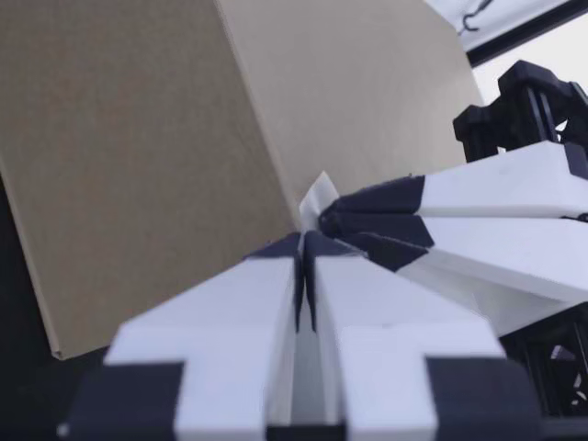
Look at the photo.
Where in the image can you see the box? x=185, y=138
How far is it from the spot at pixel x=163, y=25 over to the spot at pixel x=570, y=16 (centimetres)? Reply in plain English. Approximately 58.5cm.
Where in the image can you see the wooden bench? I don't see the wooden bench anywhere in the frame.
